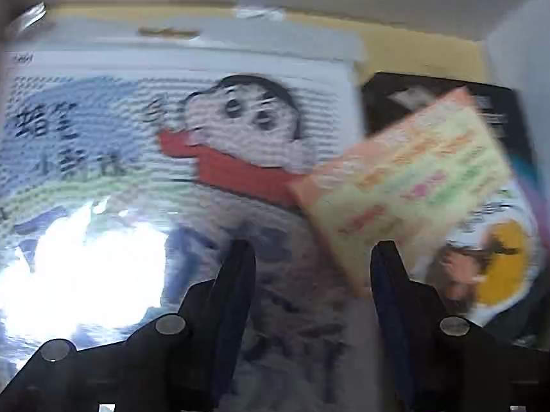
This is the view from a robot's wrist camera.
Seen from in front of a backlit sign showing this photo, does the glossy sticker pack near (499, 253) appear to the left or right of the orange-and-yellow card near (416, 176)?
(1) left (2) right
(2)
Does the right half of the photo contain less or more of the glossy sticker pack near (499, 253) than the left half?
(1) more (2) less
(1)
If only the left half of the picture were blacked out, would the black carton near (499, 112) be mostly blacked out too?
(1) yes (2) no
(2)
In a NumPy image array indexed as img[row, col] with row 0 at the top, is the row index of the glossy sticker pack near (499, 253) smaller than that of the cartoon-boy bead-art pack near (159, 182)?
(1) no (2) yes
(1)
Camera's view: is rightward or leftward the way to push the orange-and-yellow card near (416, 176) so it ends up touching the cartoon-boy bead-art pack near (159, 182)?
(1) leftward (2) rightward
(1)
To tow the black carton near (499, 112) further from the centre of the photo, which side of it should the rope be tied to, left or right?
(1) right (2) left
(1)
